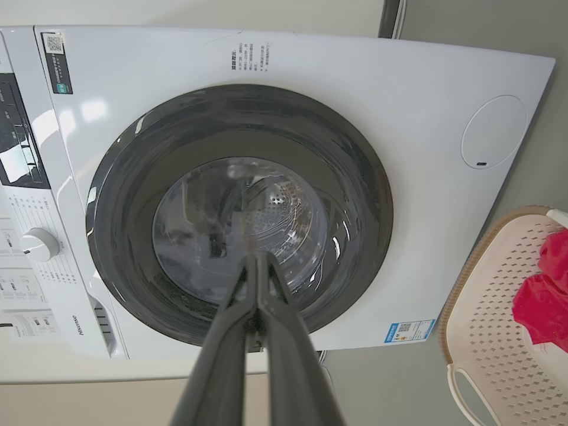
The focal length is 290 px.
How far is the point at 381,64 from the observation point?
36.4 cm

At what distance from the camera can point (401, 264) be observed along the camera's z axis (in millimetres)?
549

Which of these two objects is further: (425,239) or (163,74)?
(425,239)

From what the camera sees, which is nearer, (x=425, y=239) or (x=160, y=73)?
(x=160, y=73)

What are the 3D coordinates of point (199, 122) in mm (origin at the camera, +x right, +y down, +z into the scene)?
(-107, -114, 358)

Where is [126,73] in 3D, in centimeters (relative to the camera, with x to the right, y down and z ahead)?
(-18.9, -16.9, 33.1)

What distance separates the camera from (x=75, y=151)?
36.9 cm

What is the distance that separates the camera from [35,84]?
32.3 cm

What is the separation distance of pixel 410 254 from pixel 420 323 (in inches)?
8.33

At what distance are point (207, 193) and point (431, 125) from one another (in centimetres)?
33.2

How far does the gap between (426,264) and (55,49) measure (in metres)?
0.649

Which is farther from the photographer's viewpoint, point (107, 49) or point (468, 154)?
point (468, 154)

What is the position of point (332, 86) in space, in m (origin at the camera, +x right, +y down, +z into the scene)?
(0.060, -0.157, 0.367)

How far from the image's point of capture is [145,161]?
1.228 feet

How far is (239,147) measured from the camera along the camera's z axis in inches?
15.51

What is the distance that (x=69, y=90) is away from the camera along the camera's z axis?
0.331 meters

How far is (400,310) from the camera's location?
2.038 feet

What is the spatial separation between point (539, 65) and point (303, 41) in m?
0.308

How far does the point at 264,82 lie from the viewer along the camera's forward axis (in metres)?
0.355

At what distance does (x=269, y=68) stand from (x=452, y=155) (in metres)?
0.290

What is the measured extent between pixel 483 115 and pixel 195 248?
46.9cm
